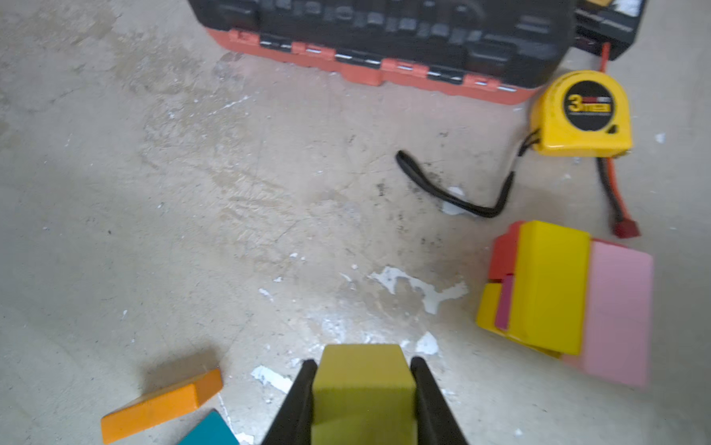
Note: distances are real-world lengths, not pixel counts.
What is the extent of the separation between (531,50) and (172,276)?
0.282 metres

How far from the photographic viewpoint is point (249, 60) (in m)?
0.234

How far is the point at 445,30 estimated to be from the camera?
165 mm

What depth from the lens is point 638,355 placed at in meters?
0.125

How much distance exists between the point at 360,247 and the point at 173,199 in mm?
152

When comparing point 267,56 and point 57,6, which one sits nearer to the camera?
point 267,56

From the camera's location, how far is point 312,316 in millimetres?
193

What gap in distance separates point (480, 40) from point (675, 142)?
0.593ft

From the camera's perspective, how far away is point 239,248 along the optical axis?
0.204 m

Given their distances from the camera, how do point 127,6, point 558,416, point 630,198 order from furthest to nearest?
point 127,6 > point 630,198 > point 558,416

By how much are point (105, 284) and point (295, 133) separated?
0.587 feet

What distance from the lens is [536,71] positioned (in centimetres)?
17.1

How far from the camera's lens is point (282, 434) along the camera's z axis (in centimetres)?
6.4

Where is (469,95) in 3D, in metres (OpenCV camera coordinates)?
(0.088, -0.091, 0.207)

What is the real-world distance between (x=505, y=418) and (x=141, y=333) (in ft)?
0.847

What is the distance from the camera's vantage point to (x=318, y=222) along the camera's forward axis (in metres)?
0.205

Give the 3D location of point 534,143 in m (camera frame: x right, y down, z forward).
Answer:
(0.130, -0.053, 0.194)

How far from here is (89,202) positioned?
21.7 cm

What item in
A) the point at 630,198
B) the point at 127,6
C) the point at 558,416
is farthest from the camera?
the point at 127,6

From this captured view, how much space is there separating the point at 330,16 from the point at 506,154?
156mm

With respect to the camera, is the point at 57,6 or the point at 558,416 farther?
the point at 57,6

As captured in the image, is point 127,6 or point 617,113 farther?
point 127,6

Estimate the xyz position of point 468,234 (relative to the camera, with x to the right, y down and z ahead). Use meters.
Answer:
(0.084, 0.008, 0.198)
